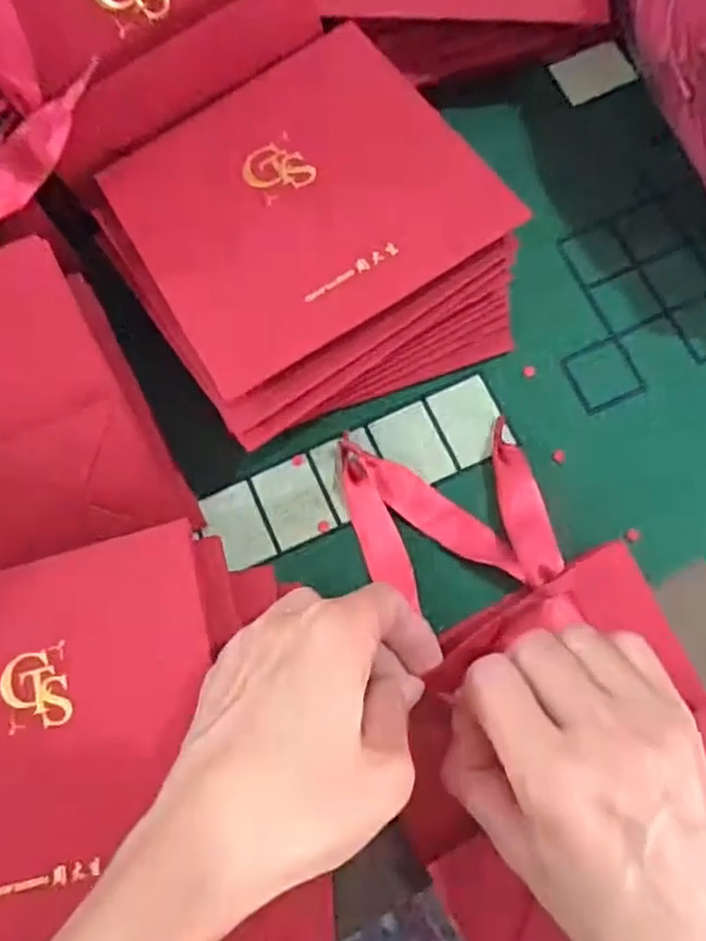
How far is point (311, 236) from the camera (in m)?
0.289
